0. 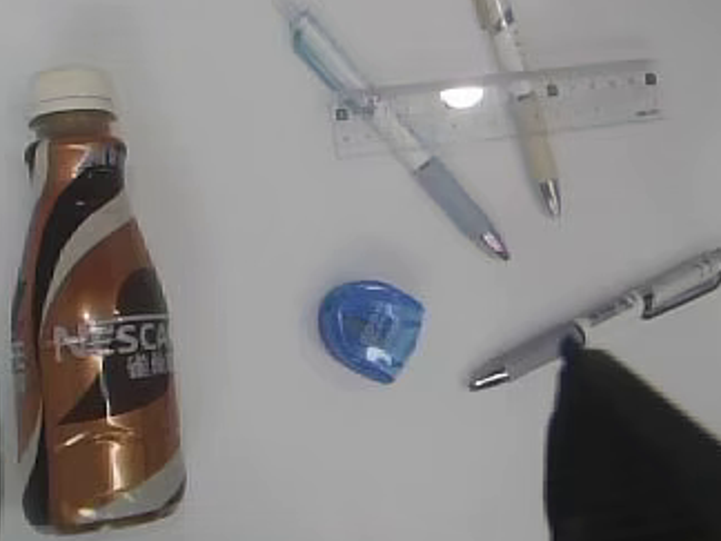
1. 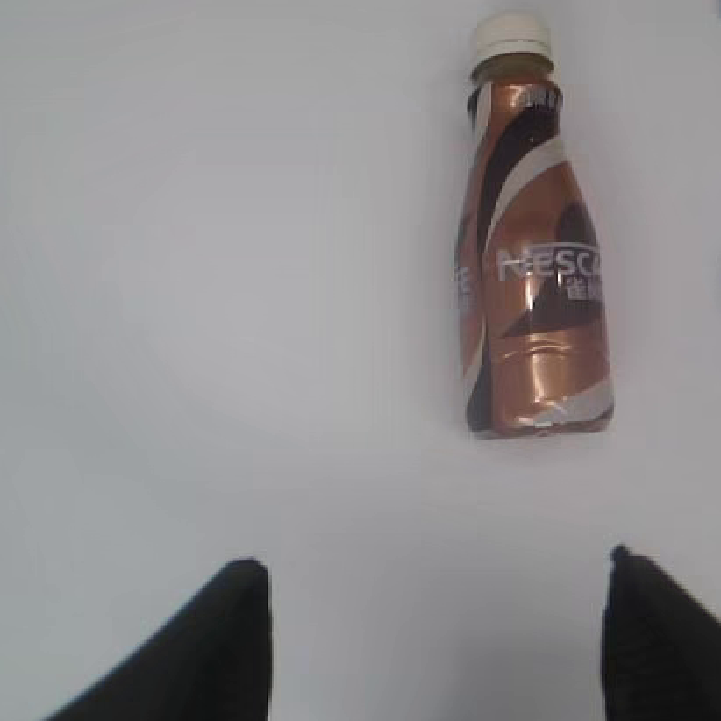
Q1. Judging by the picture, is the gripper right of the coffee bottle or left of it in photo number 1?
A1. Left

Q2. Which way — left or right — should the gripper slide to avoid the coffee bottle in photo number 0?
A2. Right

